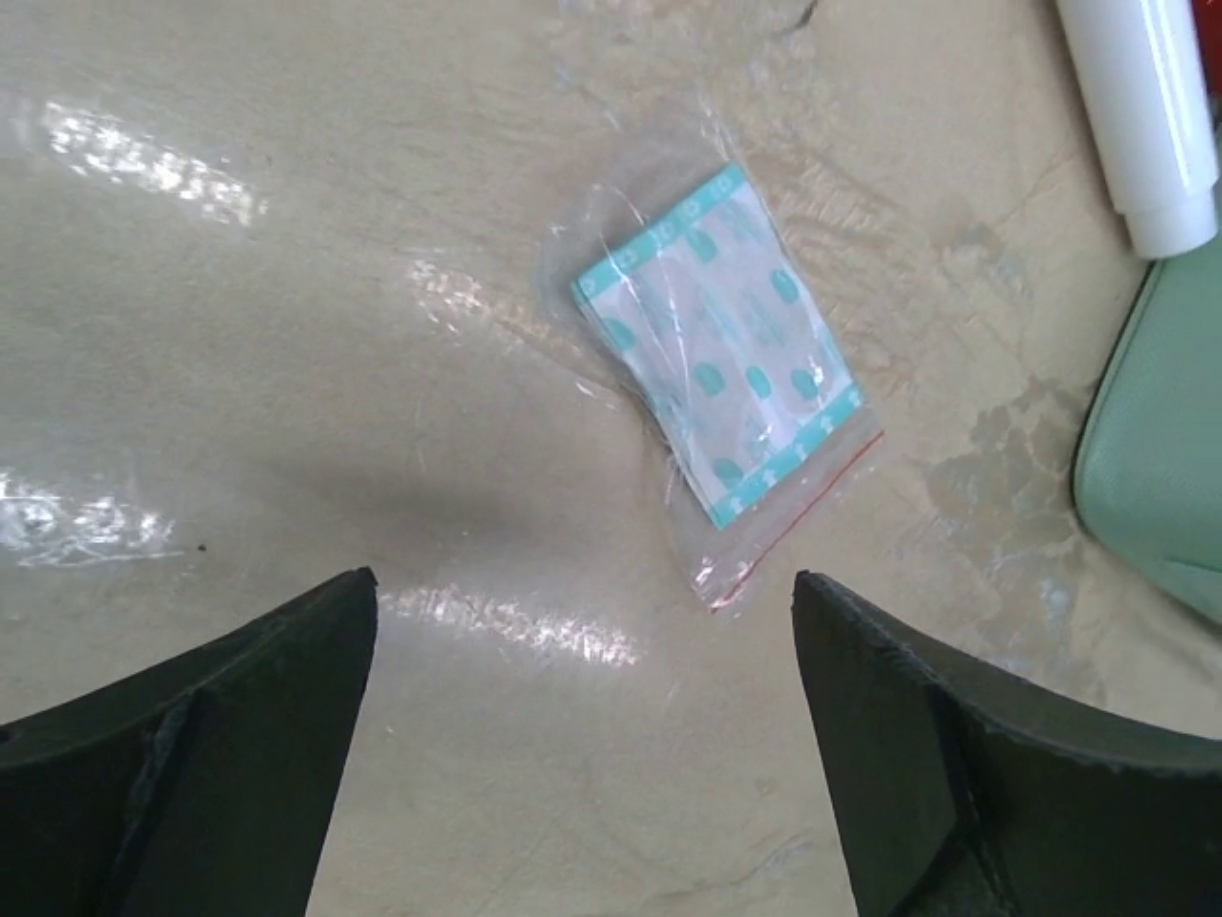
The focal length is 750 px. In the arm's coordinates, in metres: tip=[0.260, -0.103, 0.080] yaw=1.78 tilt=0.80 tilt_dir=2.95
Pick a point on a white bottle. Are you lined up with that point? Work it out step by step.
White bottle: pixel (1135, 52)
Where the gripper would land if lowered straight down: (503, 525)
Offset right in the picture ≈ 0.202 m
Offset up in the picture ≈ 0.147 m
Picture right, in the arm's axes = (cos(yaw), sin(yaw)) = (cos(1.78), sin(1.78)) = (-0.208, 0.978)
Picture up, in the arm's axes = (-sin(yaw), cos(yaw)) = (-0.978, -0.208)
Move = offset right · picture right + offset up · picture up = 0.202 · (-0.208, 0.978) + 0.147 · (-0.978, -0.208) = (-0.186, 0.167) m
Goal = tip + move = (0.260, -0.103) + (-0.186, 0.167) = (0.074, 0.064) m
Length of the move = √((-0.186)² + 0.167²) = 0.250 m
Lined up (within 0.02 m)? 0.250 ≥ 0.02, so no
